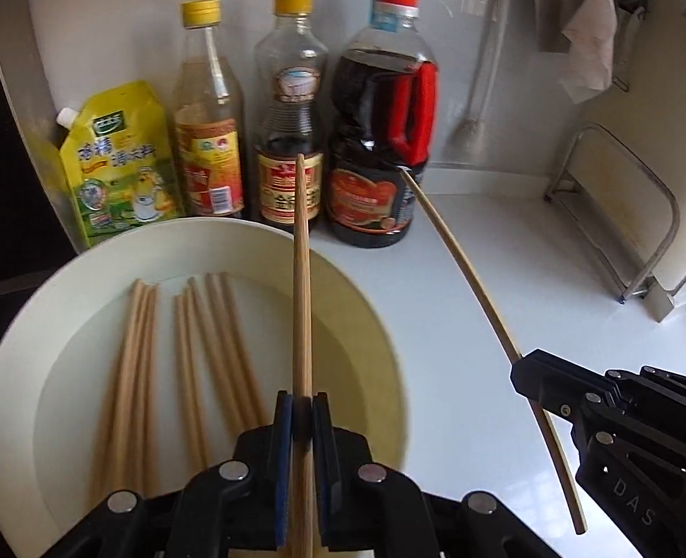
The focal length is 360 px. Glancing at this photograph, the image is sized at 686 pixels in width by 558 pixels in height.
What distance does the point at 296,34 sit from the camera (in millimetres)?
238

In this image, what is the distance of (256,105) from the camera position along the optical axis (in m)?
0.302

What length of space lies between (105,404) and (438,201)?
439 millimetres

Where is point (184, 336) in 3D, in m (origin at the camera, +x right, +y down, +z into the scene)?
(-0.121, 0.043, 0.253)

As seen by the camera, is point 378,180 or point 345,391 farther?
point 378,180

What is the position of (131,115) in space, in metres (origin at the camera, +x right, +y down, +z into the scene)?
(-0.207, -0.173, 0.289)

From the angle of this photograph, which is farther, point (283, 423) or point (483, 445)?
point (483, 445)

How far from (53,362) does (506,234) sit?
0.517 metres

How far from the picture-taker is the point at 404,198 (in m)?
0.339

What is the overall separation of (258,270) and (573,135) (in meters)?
0.497

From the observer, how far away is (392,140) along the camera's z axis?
0.305m

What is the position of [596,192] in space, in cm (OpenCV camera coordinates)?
(37.2, -13.3, 41.5)

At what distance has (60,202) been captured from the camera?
27.5 cm

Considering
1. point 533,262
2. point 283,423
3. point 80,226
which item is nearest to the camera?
point 283,423

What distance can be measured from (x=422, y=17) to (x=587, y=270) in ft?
1.243

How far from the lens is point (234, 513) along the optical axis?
0.063m

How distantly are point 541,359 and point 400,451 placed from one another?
0.276 feet

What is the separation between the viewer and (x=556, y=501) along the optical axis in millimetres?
217

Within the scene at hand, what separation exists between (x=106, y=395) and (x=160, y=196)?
0.219 m

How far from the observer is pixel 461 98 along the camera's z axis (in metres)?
0.382

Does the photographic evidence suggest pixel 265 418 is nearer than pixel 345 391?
Yes

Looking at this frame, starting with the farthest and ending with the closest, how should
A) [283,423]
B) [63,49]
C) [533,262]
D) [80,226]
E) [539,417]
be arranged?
[533,262], [80,226], [63,49], [539,417], [283,423]

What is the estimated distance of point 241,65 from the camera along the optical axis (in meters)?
0.295
